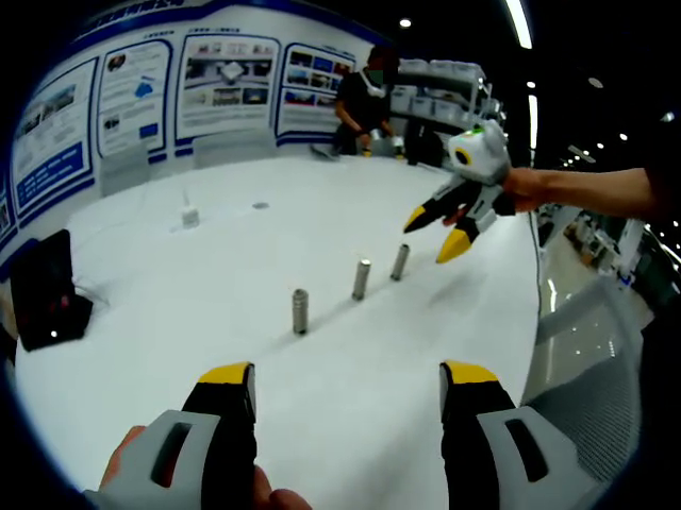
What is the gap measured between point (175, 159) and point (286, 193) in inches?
67.19

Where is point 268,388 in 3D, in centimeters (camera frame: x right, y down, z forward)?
(-6.8, 11.6, 17.3)

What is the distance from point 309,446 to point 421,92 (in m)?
4.264

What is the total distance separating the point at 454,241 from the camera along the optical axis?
0.227 m

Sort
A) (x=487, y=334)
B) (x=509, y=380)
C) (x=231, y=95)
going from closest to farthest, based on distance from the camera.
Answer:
(x=509, y=380)
(x=487, y=334)
(x=231, y=95)

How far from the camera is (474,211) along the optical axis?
238 mm

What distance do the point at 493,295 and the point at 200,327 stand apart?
43.6cm

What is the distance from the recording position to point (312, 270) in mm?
324

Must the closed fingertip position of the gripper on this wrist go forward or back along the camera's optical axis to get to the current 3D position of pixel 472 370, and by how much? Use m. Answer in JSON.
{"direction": "back", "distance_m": 0.028}

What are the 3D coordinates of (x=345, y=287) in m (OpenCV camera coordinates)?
(0.002, 0.036, 0.303)

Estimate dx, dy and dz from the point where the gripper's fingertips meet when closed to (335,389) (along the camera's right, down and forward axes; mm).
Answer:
(-11, 60, 68)

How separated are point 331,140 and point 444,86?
158.0cm

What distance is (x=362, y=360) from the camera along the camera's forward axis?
213 millimetres

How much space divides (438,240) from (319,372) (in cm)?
38.7

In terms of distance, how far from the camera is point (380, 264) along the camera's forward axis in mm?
362

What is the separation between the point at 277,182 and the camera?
66.0 centimetres

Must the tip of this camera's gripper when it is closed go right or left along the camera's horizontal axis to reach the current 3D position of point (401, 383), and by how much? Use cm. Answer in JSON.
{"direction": "right", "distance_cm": 5.3}

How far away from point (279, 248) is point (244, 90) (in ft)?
6.736

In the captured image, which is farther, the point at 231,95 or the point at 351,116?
the point at 231,95

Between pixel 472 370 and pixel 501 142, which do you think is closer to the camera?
pixel 472 370

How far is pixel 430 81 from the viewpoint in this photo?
1.871 metres

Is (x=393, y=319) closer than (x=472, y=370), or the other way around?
(x=472, y=370)

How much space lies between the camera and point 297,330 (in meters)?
0.226

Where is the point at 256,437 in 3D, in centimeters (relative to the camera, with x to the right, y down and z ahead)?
(-7.1, 14.4, 13.1)

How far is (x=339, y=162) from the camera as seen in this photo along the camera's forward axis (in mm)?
1079

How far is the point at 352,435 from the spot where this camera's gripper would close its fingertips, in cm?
9.3

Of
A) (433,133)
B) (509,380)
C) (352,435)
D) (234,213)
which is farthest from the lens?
(433,133)
